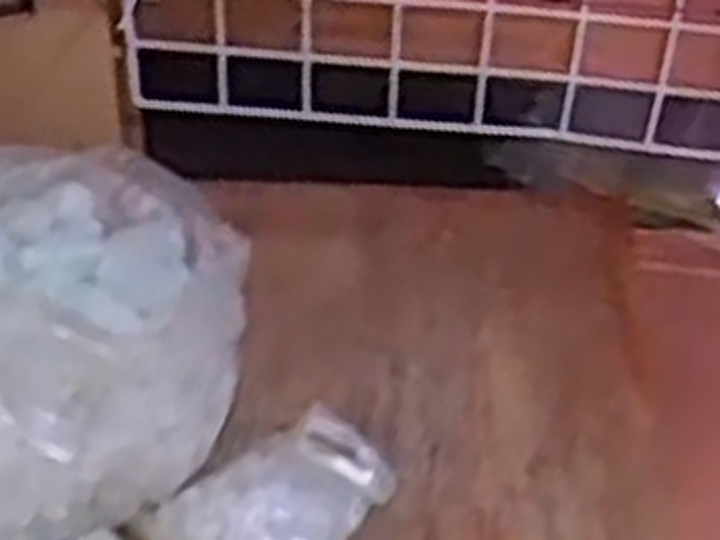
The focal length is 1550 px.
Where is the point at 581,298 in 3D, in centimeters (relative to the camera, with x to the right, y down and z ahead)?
(13.1, 1.7, 91.6)

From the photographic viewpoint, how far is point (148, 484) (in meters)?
0.803

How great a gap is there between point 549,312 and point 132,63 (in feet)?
1.064

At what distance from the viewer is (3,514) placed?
77.1cm

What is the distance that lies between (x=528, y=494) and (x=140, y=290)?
9.33 inches

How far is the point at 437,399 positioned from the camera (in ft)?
2.992

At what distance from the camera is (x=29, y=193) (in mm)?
845

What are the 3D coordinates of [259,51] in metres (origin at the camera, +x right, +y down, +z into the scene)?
(-0.065, -0.142, 1.014)

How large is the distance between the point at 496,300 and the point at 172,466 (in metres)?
0.238

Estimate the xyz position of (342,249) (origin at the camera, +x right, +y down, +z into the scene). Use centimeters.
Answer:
(-1.0, -1.2, 94.4)

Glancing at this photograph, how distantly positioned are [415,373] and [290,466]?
0.425 feet

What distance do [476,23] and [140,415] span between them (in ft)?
1.201

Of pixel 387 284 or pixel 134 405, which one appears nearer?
pixel 134 405

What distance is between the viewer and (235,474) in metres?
0.816

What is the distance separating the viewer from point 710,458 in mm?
1278

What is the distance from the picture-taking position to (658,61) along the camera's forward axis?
3.222 feet

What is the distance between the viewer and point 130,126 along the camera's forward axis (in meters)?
1.060

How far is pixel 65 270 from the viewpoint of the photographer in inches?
32.69

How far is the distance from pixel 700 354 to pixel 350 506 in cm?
45.6
